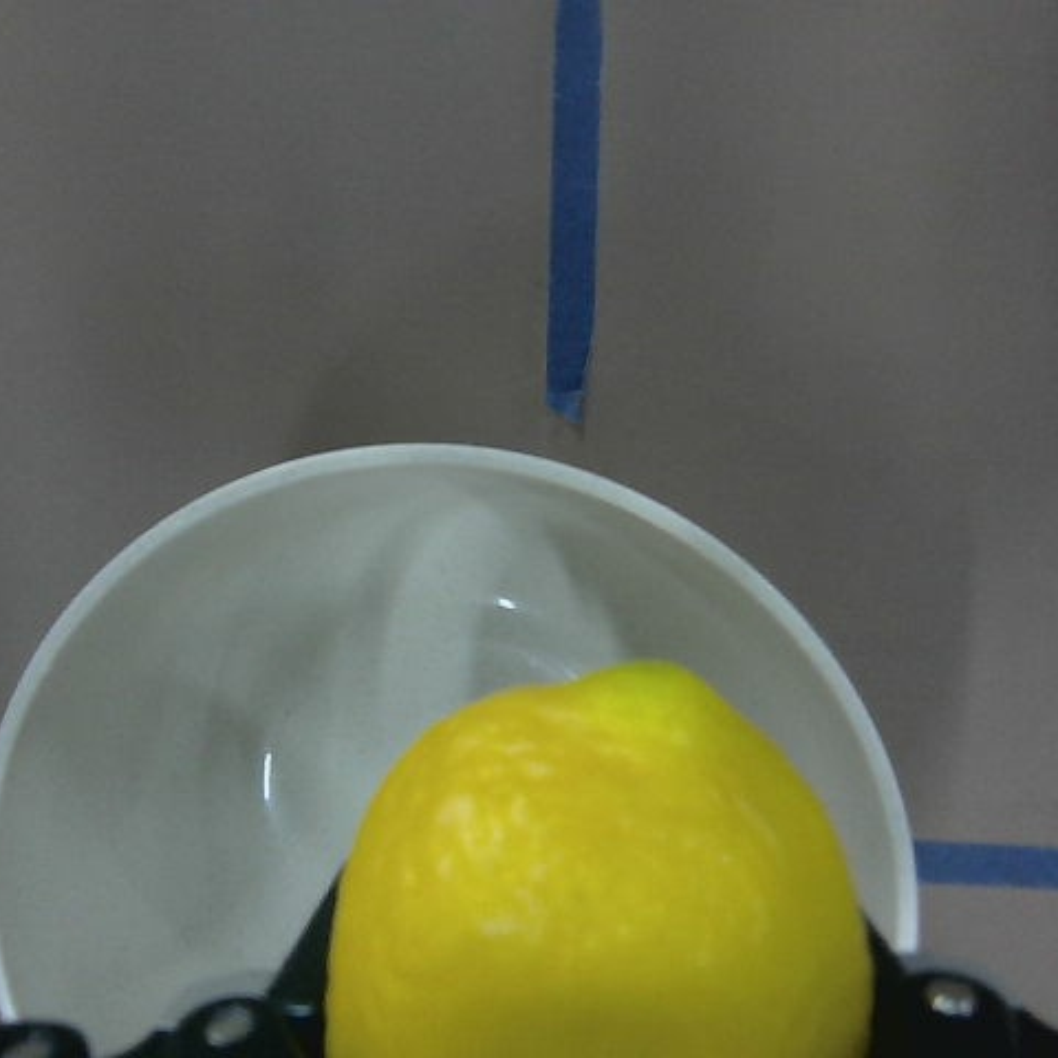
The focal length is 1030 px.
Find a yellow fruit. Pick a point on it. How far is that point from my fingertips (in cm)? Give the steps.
Where the fingertips would meet: pixel (573, 898), depth ≈ 16.0 cm
Yellow fruit: pixel (605, 880), depth ≈ 11.5 cm
Forward = object depth − fingertip depth = 11.5 − 16.0 = -4.5 cm
Right of the fingertips ≈ 0.0 cm
Down from the fingertips ≈ -1.8 cm
Distance = √(forward² + right² + down²) = √((-4.5)² + 0.0² + (-1.8)²) = 4.8 cm
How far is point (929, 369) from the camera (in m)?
0.215
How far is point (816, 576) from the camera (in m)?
0.222
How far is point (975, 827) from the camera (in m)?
0.226
